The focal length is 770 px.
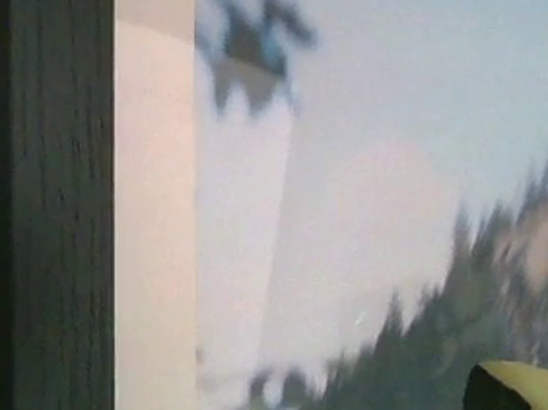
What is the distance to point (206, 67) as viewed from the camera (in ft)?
0.542

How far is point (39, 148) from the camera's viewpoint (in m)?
0.140

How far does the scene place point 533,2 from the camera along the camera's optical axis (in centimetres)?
23.9

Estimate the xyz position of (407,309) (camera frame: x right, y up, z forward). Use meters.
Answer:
(0.034, -0.027, 0.214)

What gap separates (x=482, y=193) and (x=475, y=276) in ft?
0.079

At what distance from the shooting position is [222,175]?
0.171m

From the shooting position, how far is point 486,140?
23.0cm

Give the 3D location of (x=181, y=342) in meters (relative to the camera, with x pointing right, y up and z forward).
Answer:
(-0.020, -0.030, 0.169)

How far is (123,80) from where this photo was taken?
15.3cm

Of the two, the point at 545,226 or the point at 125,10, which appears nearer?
the point at 125,10

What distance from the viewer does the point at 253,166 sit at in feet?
0.579

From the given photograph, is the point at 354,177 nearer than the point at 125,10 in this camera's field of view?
No

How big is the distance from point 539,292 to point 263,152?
11.9 cm

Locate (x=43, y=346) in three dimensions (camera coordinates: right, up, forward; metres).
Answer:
(-0.044, -0.027, 0.146)

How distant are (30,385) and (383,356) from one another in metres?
0.099

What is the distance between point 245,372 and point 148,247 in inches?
1.58

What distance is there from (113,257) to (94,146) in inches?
0.92

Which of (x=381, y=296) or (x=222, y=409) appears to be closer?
(x=222, y=409)

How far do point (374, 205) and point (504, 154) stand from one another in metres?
0.056

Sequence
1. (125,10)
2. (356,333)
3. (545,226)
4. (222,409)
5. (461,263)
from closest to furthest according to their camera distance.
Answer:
(125,10)
(222,409)
(356,333)
(461,263)
(545,226)

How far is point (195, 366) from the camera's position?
17.2 cm

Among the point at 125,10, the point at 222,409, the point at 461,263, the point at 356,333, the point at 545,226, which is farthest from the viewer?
the point at 545,226

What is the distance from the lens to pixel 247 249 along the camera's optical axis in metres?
0.178
